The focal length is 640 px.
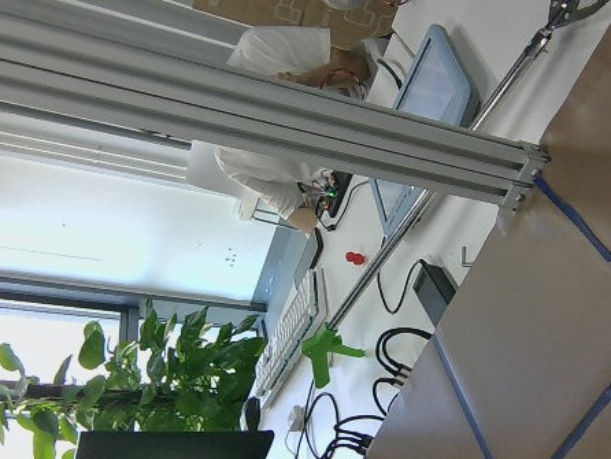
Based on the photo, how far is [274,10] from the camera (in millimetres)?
2899

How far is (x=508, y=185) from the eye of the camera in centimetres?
62.1

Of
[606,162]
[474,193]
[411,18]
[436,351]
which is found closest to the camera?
[606,162]

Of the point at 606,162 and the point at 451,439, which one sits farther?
the point at 451,439

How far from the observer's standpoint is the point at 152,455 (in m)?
1.06

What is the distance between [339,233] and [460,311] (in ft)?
2.02

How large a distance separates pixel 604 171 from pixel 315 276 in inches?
35.03

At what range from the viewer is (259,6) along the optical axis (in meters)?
2.88

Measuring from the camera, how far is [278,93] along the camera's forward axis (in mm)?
532

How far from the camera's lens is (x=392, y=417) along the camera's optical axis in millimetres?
836

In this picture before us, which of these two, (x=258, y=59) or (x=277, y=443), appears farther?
(x=258, y=59)

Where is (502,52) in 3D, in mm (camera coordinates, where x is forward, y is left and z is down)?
(864, -269, -242)

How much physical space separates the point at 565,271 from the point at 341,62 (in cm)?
109.5

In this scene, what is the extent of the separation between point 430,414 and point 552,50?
46.4 centimetres

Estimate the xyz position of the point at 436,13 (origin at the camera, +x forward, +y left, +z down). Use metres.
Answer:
(1.078, -0.222, -0.366)

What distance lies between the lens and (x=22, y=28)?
1.560 ft

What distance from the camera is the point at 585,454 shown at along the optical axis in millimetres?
512

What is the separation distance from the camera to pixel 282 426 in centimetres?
148.5

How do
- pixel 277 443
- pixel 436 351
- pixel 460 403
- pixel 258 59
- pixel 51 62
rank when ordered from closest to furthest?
1. pixel 51 62
2. pixel 460 403
3. pixel 436 351
4. pixel 277 443
5. pixel 258 59

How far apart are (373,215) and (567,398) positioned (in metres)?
0.66

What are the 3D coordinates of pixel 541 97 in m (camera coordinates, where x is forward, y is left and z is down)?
(0.764, -0.288, -0.160)

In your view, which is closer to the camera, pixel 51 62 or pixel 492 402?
pixel 51 62

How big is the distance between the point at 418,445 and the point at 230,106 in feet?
1.57
